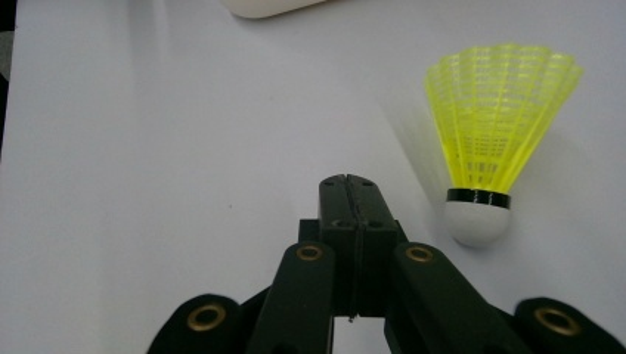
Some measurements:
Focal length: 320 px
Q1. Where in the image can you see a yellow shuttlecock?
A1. <490, 139>

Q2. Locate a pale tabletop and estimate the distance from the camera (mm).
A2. <148, 183>, 184 mm

